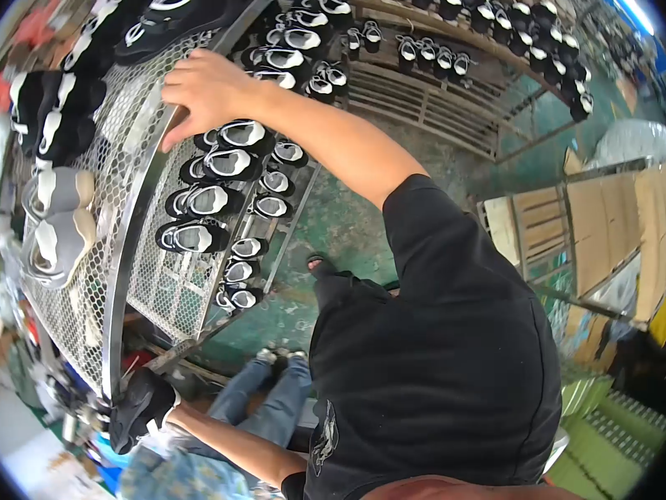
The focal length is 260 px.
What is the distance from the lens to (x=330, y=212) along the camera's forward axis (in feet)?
4.753

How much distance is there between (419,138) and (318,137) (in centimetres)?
136.4

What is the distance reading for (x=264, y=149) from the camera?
0.574m

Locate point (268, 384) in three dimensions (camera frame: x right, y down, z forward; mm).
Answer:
(-358, 764, 1284)

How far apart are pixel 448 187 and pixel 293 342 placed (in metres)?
1.357

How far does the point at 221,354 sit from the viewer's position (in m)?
1.532

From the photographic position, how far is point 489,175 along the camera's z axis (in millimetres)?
1423

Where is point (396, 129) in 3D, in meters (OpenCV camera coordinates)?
(0.391, -0.732, 1.420)

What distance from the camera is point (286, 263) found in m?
1.456

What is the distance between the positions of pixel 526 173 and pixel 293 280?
175.4cm

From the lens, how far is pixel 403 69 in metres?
0.895

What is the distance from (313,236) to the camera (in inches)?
59.24

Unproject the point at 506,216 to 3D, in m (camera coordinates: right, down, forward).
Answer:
(1.085, -0.198, 1.328)

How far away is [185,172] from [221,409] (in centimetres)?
103.9

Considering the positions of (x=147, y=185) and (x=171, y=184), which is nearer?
(x=147, y=185)

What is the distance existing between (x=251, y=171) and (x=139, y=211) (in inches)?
13.73

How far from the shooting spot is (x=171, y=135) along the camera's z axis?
0.840 feet

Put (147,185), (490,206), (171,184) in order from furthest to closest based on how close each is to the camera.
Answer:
(490,206) → (171,184) → (147,185)

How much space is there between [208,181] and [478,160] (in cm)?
151.1

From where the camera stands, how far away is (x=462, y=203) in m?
1.452

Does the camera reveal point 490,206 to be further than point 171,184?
Yes

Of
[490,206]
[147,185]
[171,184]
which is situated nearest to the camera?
[147,185]
